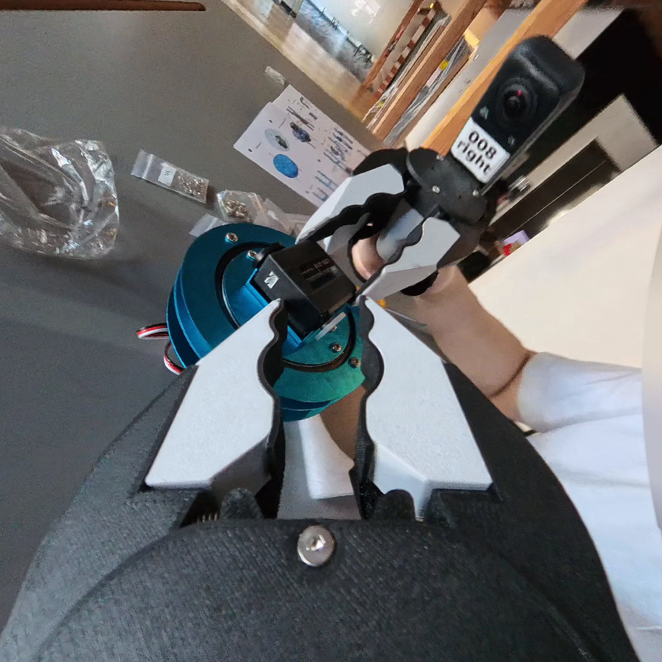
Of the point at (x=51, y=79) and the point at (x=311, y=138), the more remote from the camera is the point at (x=311, y=138).
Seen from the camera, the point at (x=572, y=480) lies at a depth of 28.6 cm.
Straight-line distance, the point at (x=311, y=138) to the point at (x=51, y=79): 34.1 cm.
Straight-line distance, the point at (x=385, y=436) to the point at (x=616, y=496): 30.7 cm.
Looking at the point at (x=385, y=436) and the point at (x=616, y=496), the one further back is the point at (x=616, y=496).
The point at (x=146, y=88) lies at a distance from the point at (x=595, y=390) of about 58.1 cm.
